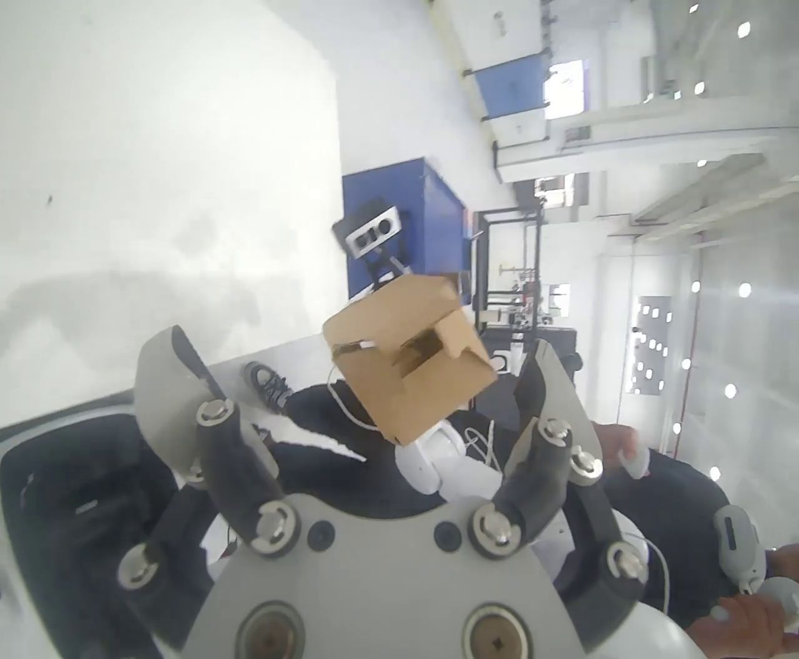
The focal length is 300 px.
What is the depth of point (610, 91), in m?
4.578
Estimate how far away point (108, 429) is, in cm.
63.5
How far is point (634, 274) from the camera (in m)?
5.979
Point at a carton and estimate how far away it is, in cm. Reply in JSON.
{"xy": [387, 339], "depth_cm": 16.1}
